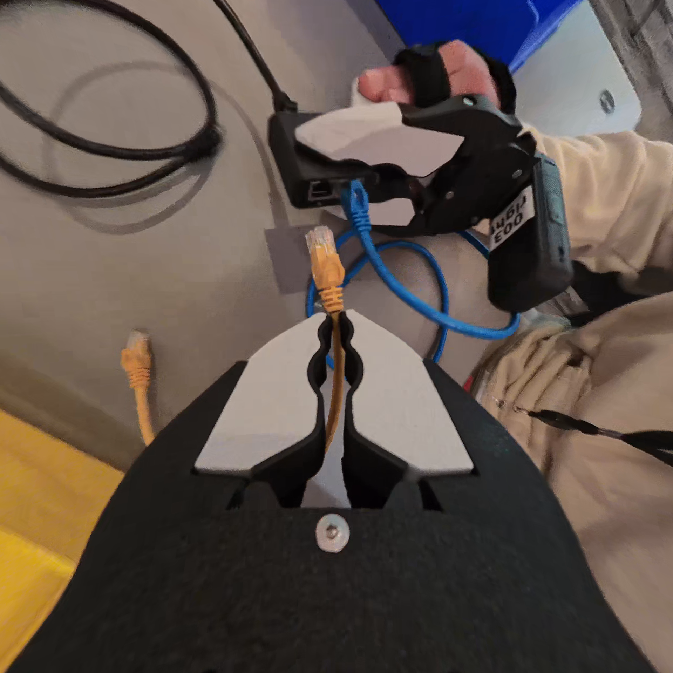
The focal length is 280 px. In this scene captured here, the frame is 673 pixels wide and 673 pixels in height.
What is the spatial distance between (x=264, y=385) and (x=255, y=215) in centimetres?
20.1

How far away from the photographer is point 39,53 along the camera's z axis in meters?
0.19

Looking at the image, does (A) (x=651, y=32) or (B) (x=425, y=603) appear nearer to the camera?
(B) (x=425, y=603)

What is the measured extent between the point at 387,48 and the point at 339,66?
0.07 m

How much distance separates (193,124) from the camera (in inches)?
8.89

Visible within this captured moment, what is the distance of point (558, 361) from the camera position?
0.38 metres

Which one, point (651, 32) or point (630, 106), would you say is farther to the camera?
point (651, 32)

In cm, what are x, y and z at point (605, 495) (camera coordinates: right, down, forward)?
(27.1, 16.0, 28.5)

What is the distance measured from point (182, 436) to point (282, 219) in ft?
0.72

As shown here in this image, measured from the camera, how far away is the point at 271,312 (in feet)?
0.80

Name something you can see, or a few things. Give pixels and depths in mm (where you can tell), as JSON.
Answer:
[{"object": "blue cord", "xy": [379, 262]}, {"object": "switch", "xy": [309, 171], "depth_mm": 151}, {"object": "open port", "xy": [319, 190], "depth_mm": 160}, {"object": "yellow plug", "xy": [324, 255], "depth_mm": 134}]

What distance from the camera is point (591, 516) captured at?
289 mm

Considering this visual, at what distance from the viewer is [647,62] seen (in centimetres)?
167.2

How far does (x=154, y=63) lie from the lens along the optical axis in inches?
8.57

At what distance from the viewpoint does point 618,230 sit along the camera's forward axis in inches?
12.57

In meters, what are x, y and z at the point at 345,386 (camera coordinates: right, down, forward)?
(0.009, 0.047, 0.261)

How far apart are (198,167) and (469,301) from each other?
0.29 metres

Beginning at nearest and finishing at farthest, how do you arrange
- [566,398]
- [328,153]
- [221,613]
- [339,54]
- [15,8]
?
[221,613] < [328,153] < [15,8] < [339,54] < [566,398]
